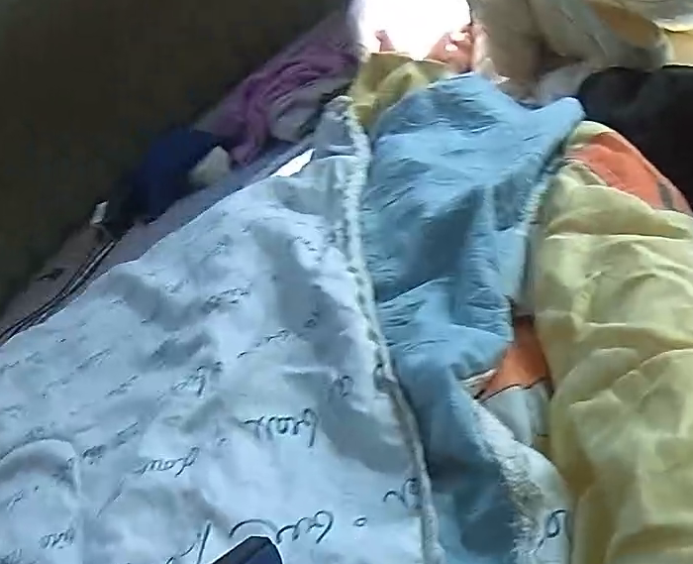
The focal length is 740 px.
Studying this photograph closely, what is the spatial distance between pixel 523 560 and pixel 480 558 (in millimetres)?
18

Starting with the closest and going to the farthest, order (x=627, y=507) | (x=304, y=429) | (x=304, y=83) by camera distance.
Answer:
(x=627, y=507) < (x=304, y=429) < (x=304, y=83)

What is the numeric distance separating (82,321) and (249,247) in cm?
26.5

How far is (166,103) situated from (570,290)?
139.3 cm

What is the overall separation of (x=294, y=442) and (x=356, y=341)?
5.5cm

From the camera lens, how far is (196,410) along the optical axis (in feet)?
1.318

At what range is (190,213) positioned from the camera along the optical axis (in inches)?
40.13

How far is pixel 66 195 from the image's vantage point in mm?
1440

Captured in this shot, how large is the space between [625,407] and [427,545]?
0.085 m

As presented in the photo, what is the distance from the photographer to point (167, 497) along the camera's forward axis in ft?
1.163

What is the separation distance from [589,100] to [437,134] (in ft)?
0.335

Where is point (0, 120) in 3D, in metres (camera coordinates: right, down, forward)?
(-0.700, -0.332, 1.347)

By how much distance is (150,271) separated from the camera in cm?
64.2

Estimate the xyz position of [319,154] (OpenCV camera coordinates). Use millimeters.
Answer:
(-25, -107, 621)

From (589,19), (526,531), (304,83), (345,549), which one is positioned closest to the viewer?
(526,531)

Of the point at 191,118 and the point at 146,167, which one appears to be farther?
the point at 191,118

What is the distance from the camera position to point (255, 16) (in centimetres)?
164.7

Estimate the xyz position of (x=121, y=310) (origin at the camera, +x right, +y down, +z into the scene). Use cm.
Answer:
(-20.2, 2.1, 64.3)

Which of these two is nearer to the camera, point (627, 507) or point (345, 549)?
point (627, 507)

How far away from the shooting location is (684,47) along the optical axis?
17.64 inches

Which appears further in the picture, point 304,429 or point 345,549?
point 304,429

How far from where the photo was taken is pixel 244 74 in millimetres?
1646

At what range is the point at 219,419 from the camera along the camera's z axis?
1.242 ft
